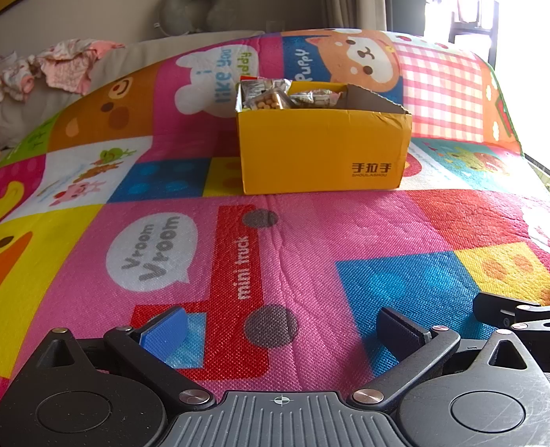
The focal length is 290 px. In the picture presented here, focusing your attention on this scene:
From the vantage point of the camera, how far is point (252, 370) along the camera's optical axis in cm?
12.9

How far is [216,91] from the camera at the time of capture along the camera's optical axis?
400mm

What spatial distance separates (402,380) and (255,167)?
21.5cm

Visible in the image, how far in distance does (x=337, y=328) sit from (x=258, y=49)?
436 mm

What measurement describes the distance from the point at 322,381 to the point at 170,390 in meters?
0.09

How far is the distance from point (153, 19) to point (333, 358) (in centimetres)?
134.1

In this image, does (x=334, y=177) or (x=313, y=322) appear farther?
(x=334, y=177)

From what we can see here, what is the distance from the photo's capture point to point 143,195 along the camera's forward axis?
274 millimetres

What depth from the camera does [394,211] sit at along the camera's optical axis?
245 mm

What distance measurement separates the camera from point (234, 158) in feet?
1.11

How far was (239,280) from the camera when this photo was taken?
0.18 meters

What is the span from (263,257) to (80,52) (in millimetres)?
1209

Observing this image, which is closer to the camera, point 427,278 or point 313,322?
point 313,322

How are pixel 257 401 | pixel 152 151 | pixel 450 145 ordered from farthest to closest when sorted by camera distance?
pixel 450 145, pixel 152 151, pixel 257 401

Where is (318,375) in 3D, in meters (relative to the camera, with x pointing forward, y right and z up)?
(0.125, 0.021, -0.072)

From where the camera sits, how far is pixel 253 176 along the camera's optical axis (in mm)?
257

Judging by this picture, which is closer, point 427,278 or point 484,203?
point 427,278

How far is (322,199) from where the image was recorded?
10.29 inches

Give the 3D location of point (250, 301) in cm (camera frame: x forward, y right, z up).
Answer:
(16.6, -1.4, -4.5)

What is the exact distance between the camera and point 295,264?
7.55 inches

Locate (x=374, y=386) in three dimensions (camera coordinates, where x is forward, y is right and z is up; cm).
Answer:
(6.2, 2.5, -4.0)

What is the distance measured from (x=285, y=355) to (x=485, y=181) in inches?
13.61

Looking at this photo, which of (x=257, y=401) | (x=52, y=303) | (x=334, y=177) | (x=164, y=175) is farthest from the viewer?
(x=164, y=175)
